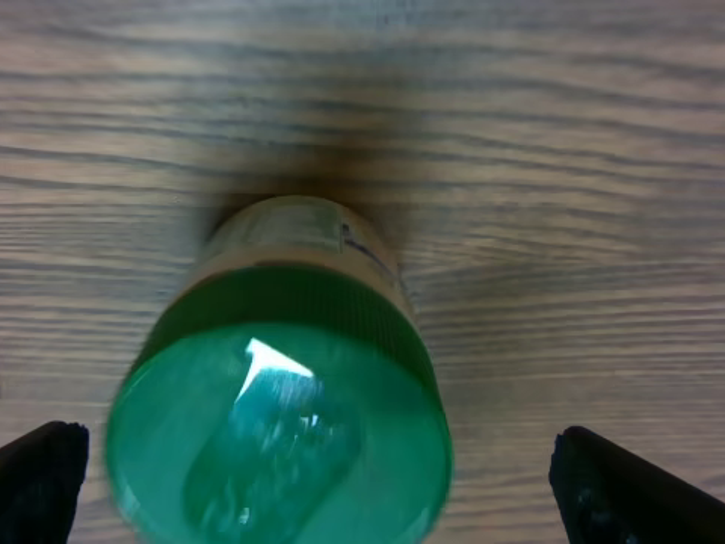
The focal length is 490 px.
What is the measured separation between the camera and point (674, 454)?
0.206 metres

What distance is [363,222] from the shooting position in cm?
15.3

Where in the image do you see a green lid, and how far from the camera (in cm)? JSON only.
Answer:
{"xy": [280, 423], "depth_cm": 8.4}

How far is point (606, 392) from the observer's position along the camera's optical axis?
0.630 feet

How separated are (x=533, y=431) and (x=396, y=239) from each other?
9.8 centimetres

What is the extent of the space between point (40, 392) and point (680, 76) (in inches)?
9.46

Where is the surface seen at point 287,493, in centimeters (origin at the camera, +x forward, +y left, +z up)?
(8.8, 1.4, -4.0)

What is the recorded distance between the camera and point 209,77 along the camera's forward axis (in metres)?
0.139

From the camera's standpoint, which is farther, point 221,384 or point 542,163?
point 542,163

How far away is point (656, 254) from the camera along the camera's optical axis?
0.171 m

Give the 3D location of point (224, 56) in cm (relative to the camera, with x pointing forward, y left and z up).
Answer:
(13.7, 4.0, 6.2)

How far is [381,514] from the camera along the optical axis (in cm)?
9.2

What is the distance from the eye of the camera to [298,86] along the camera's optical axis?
5.59 inches

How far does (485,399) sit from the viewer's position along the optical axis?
19.0 centimetres

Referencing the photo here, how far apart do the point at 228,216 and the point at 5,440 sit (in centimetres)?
13.6

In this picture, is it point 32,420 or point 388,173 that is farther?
point 32,420

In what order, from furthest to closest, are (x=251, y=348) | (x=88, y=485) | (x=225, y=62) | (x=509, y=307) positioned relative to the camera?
(x=88, y=485)
(x=509, y=307)
(x=225, y=62)
(x=251, y=348)
